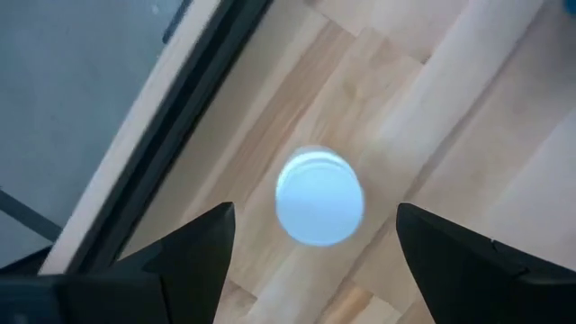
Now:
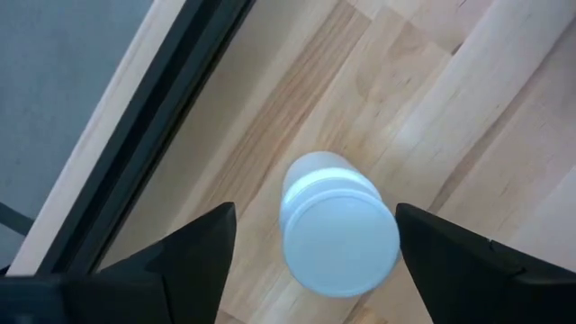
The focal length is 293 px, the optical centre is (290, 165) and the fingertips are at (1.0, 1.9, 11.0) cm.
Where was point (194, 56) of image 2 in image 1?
[209, 70]
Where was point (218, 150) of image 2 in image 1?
[225, 149]
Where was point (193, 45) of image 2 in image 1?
[209, 61]
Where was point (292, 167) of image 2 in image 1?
[288, 159]
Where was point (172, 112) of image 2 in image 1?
[190, 116]
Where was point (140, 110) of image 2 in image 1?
[166, 114]
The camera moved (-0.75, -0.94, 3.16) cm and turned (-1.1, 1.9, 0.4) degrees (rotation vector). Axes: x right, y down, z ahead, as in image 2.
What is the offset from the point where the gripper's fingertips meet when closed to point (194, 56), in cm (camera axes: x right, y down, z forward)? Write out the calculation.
Match in image 1: (209, 70)
Lens distortion: small
Corrected for the turn = (209, 70) rotated by (1.1, -1.9, -0.4) degrees = (197, 63)
Parallax in y = 63 - 56 = 7 px, too small to triangulate
Depth by eye ≈ 13.9 cm
Right of the camera = (x - centre x) * depth / focal length = (194 - 290) * 13.9 / 293 = -4.6 cm
Down from the camera = (y - centre y) * depth / focal length = (56 - 165) * 13.9 / 293 = -5.2 cm
From the fingertips = (right, down, depth) - fingertips = (-4.6, -5.2, 13.9) - (1.0, 1.9, 11.0) = (-5.6, -7.1, 2.9) cm
Between the fingers? no
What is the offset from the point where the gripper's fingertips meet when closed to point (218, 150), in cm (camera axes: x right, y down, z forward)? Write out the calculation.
Match in image 1: (225, 149)
Lens distortion: small, but the point shifts too little to triangulate reliably
Depth by eye ≈ 16.0 cm
Right of the camera = (x - centre x) * depth / focal length = (218 - 290) * 16.0 / 293 = -3.9 cm
Down from the camera = (y - centre y) * depth / focal length = (150 - 165) * 16.0 / 293 = -0.8 cm
From the fingertips = (right, down, depth) - fingertips = (-3.9, -0.8, 16.0) - (1.0, 1.9, 11.0) = (-4.9, -2.7, 5.0) cm
Between the fingers? no
